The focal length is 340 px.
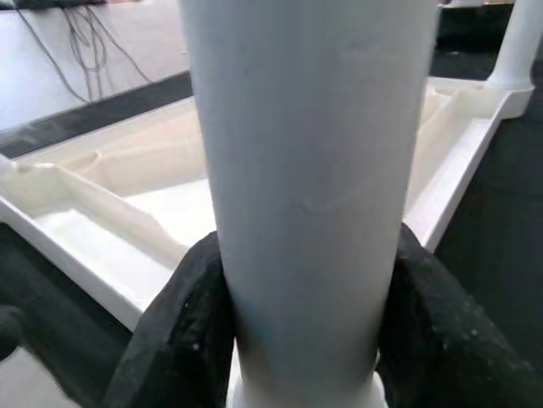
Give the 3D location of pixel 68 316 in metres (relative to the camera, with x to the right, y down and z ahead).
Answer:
(-0.119, 0.066, 0.198)

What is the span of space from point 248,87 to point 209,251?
3.9 cm

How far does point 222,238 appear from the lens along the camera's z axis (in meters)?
0.064

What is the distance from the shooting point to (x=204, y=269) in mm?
70

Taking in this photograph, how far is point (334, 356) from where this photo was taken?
68mm

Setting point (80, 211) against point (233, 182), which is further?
point (80, 211)

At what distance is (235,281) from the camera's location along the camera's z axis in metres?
0.065

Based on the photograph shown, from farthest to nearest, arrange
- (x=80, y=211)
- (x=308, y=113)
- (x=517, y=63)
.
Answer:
(x=517, y=63)
(x=80, y=211)
(x=308, y=113)

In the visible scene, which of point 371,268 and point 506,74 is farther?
point 506,74

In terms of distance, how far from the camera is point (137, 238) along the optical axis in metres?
0.232

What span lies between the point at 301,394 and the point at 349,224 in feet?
0.139

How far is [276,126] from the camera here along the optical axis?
0.051 metres

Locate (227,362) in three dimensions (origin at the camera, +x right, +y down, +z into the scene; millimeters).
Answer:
(-10, 34, 74)

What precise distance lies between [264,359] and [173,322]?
0.072ft

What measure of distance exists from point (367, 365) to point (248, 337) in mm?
28

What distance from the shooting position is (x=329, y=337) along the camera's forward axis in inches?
2.55

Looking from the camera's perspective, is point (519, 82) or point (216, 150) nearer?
point (216, 150)

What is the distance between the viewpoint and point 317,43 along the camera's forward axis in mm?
46

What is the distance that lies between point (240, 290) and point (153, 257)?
0.168m

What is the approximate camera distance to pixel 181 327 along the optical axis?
0.061m

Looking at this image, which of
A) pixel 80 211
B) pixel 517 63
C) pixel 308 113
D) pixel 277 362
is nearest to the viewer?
pixel 308 113

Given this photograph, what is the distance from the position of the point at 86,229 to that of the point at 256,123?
0.235 meters

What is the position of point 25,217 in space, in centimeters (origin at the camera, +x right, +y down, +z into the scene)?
(-16.2, 1.0, 22.3)
